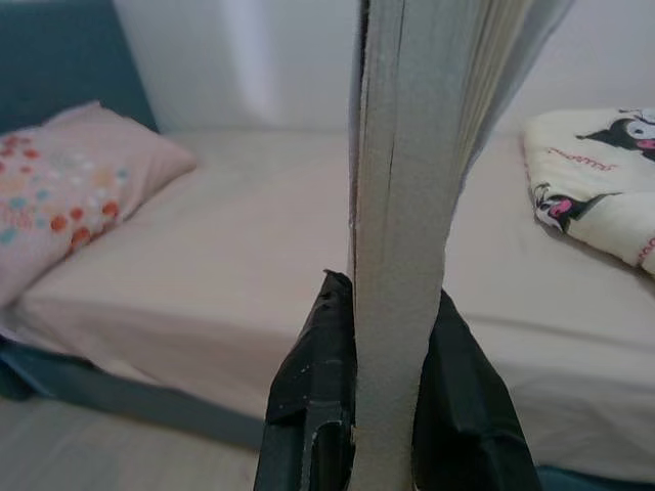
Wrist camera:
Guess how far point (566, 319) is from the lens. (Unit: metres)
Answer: 0.606 metres.
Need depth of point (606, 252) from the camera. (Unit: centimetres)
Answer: 72.7 centimetres.
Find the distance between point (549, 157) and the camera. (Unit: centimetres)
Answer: 92.0 centimetres or so.
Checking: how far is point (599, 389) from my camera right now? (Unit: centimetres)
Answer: Estimated at 54.3 centimetres.
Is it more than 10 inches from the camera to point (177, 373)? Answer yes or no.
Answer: Yes
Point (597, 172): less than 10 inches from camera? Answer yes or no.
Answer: No
